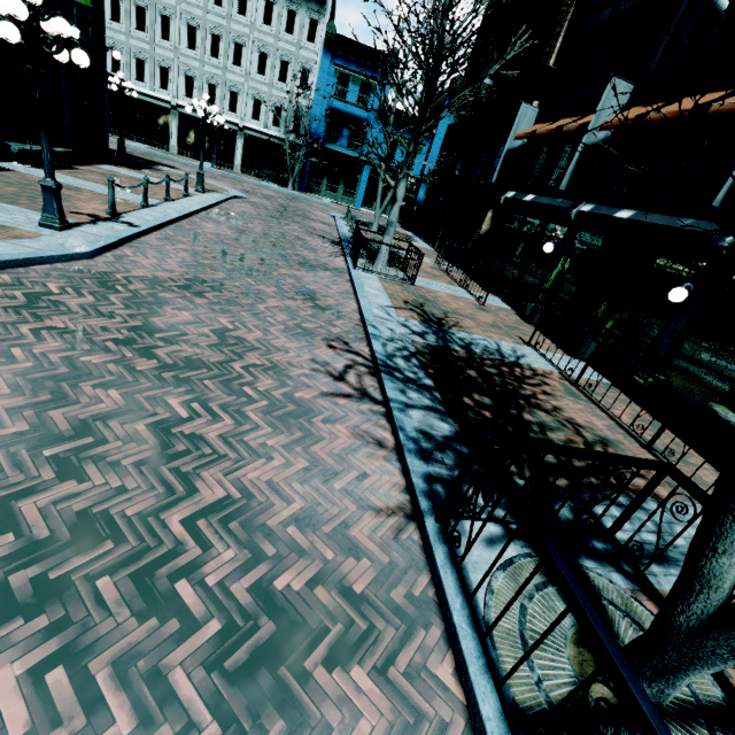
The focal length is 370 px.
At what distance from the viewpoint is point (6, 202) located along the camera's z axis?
7965mm

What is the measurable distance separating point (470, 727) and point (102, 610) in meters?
2.35

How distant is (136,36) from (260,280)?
31.3 m

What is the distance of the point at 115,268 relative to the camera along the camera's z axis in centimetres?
681

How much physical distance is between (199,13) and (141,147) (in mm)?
10207

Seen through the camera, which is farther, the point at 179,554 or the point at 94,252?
the point at 94,252

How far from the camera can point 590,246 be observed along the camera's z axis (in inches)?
433

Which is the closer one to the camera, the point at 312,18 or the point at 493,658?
the point at 493,658

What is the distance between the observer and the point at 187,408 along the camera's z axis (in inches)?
159

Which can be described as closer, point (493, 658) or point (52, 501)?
point (493, 658)

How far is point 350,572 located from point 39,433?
295 cm

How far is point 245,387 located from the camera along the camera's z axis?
4.66 meters

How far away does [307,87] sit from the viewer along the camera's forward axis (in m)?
26.4

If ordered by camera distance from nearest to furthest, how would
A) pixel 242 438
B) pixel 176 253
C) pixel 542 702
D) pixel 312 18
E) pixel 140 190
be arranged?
pixel 542 702 < pixel 242 438 < pixel 176 253 < pixel 140 190 < pixel 312 18

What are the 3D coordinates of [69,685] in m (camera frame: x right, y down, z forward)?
(-1.56, 1.66, 1.92)

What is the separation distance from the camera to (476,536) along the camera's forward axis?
110 inches

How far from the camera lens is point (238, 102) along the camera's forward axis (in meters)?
28.8

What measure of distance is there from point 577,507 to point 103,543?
455 centimetres

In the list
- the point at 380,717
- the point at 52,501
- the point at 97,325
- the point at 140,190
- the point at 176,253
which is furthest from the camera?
the point at 140,190

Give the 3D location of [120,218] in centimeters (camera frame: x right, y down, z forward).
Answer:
(-619, -372, 919)

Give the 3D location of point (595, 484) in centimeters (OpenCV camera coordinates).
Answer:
(295, 151, 475)

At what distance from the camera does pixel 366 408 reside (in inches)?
198

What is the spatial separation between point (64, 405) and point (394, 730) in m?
3.83
